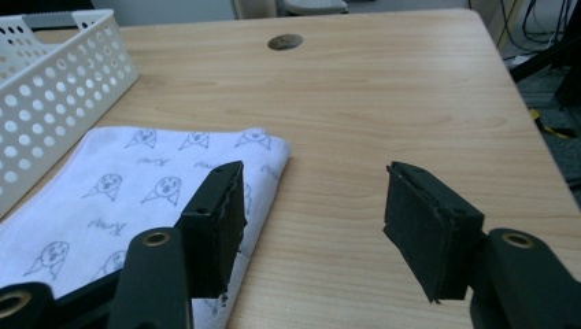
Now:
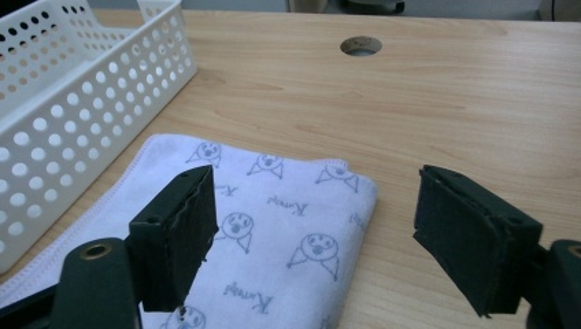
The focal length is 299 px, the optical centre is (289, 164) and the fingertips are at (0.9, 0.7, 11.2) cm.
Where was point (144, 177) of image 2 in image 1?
[86, 162]
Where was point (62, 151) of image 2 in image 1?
[4, 149]
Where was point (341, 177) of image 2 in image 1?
[256, 139]
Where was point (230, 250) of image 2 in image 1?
[162, 205]
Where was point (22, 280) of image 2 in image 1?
out of view
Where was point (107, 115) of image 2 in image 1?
[48, 116]
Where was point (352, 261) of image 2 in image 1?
[265, 201]
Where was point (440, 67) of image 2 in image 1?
[350, 52]
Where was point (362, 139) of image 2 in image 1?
[282, 114]
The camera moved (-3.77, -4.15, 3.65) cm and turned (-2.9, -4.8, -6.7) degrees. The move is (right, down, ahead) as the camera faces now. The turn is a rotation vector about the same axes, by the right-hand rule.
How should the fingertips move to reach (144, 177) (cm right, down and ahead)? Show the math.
Same point in image 1: (86, 162)
Lens distortion: small
Without the rotation = (86, 162) rotated by (2.9, 4.8, 6.7) degrees = (122, 126)
Disparity in y = 126 − 177 = -51 px
Pixels from centre = 126 − 164 = -38 px
Depth = (focal length × move down − pixels from centre × move ahead) / disparity = (299 × (-4.15) − (-38) × 3.65) / (-51) = (-1240.85 − (-138.7)) / (-51) = -1102.15 / (-51) = 21.6 cm
Right of the camera = (x − centre x) × depth / focal length = (144 − 289) × 21.6 / 299 = -10.5 cm
Down from the camera = (y − centre y) × depth / focal length = (177 − 164) × 21.6 / 299 = 0.9 cm
From the fingertips = (right, down, depth) − fingertips = (-10.5, 0.9, 21.6) − (0.9, 0.7, 11.2) = (-11.4, 0.2, 10.4) cm
If I closed now, would that point be between the fingertips? no
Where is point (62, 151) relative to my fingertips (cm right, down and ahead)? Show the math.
Same point in image 1: (4, 149)
Lens distortion: small
Without the rotation = (4, 149) rotated by (2.9, 4.8, 6.7) degrees = (51, 106)
Disparity in y = 106 − 151 = -45 px
Pixels from centre = 106 − 164 = -58 px
Depth = (focal length × move down − pixels from centre × move ahead) / disparity = (299 × (-4.15) − (-58) × 3.65) / (-45) = (-1240.85 − (-211.7)) / (-45) = -1029.15 / (-45) = 22.9 cm
Right of the camera ≈ -17.6 cm
Down from the camera ≈ -1.0 cm
From the fingertips = (right, down, depth) − fingertips = (-17.6, -1.0, 22.9) − (0.9, 0.7, 11.2) = (-18.5, -1.7, 11.7) cm
If I closed now, would that point be between the fingertips? no
